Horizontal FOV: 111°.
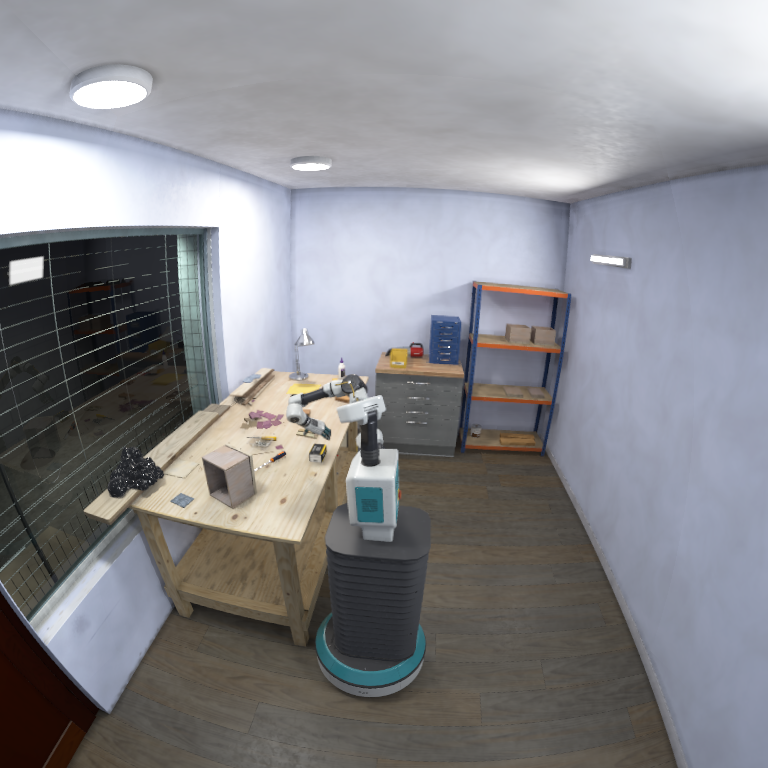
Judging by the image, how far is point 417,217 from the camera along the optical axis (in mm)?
3611

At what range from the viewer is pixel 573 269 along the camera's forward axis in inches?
134.07

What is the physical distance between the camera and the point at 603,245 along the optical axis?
8.917 feet

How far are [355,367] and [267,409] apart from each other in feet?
5.597

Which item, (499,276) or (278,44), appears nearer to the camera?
(278,44)

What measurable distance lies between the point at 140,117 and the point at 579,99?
5.530 ft

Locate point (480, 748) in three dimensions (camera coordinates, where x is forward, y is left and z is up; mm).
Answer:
(1235, -446, -1686)

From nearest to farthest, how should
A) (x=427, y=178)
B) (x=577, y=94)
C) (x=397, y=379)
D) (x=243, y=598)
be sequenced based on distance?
(x=577, y=94) → (x=243, y=598) → (x=427, y=178) → (x=397, y=379)

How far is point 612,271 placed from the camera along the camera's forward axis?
2.589m

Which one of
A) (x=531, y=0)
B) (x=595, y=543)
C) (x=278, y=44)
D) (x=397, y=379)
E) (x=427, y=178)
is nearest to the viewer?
(x=531, y=0)

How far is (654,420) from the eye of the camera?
198.9 centimetres

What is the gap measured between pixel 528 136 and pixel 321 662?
2728mm

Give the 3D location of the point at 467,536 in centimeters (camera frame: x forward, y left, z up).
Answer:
(275.8, -62.4, -114.0)

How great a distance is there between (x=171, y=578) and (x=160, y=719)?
80.1cm

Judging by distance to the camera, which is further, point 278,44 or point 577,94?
point 577,94

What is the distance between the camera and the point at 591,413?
2940 millimetres

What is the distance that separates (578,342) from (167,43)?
11.726 ft

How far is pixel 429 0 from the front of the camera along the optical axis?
579 mm

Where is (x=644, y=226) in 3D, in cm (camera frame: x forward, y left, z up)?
(206.2, -171.4, 103.6)

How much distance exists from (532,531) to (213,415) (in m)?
2.475

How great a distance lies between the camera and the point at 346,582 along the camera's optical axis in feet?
4.505

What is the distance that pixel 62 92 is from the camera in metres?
0.713

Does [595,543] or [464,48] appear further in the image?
[595,543]
